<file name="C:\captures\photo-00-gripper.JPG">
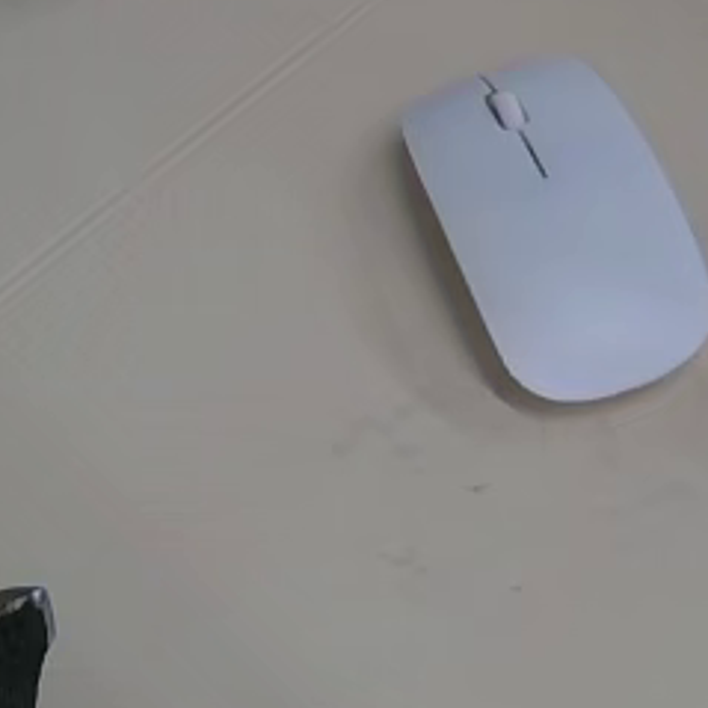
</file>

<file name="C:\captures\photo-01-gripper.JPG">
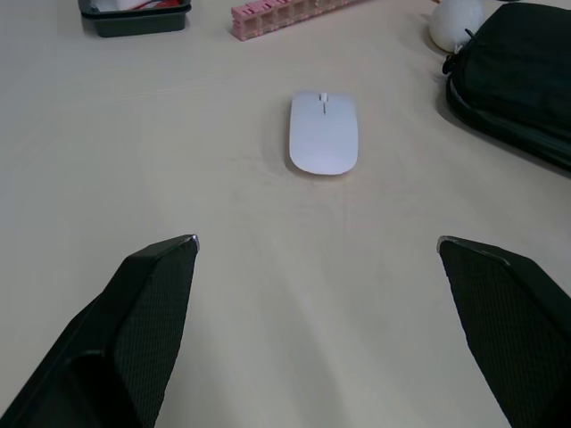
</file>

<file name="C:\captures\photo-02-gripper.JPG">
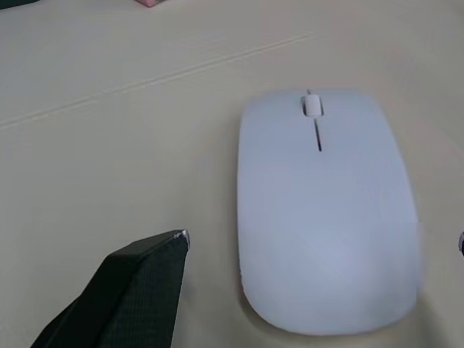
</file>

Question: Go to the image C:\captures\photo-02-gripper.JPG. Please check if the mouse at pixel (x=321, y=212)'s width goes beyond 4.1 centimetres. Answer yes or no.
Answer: yes

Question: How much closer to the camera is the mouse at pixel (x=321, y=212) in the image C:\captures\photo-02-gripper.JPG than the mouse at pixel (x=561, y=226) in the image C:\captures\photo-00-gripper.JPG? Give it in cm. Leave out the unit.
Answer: 17.2

